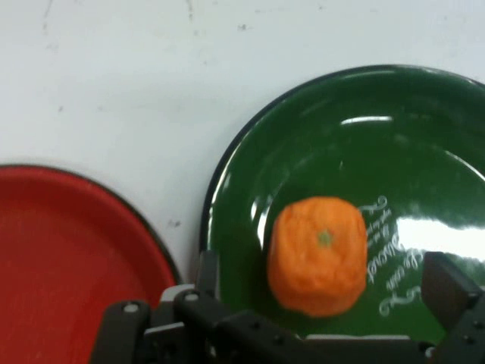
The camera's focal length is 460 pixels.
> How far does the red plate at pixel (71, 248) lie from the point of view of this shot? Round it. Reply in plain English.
The camera is 28 centimetres from the red plate at pixel (71, 248).
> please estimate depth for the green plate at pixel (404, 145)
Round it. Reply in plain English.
Looks like 30 centimetres.
